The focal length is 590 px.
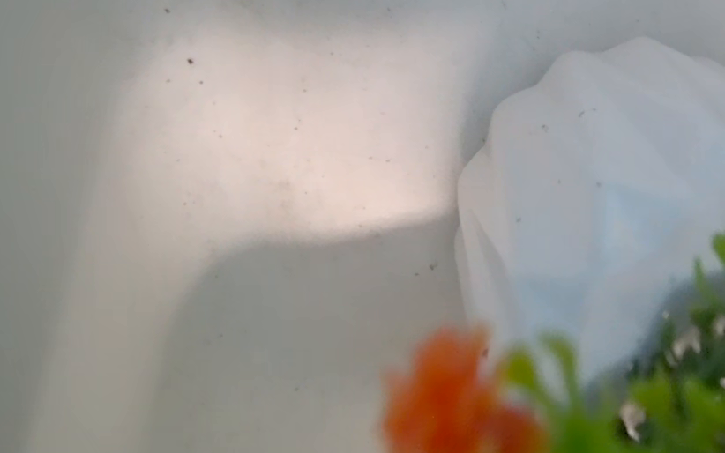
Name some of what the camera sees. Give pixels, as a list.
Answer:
- ribbed white pot (591,202)

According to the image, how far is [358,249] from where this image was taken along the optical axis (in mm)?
161

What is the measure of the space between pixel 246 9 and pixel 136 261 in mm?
61

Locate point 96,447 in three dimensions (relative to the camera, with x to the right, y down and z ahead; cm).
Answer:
(-5.9, 4.7, 18.1)

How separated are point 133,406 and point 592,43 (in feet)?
0.466

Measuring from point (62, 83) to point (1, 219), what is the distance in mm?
31

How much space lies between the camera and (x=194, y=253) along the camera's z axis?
0.162 meters

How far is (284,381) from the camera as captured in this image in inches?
6.93

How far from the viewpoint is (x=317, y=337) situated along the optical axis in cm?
17.1

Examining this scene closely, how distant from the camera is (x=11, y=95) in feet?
0.492

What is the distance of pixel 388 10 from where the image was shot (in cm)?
14.0

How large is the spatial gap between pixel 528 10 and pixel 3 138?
11.8cm

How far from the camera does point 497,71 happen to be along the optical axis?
14.5 cm

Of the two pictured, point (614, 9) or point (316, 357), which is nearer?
point (614, 9)

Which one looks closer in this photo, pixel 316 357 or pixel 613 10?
pixel 613 10

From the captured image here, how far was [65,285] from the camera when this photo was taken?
0.543 feet

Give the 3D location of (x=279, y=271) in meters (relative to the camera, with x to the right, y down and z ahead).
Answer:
(-0.018, 0.009, 0.163)
